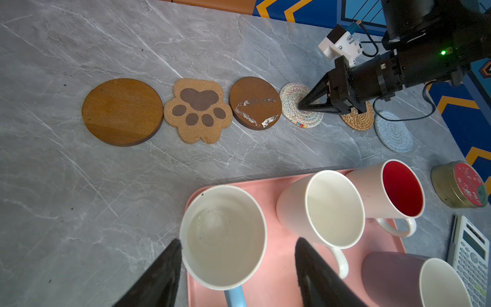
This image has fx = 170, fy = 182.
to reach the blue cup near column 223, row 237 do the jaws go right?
no
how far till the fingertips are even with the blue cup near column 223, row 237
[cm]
10.9
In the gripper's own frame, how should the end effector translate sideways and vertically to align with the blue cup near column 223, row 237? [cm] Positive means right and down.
[-2.1, 12.8]
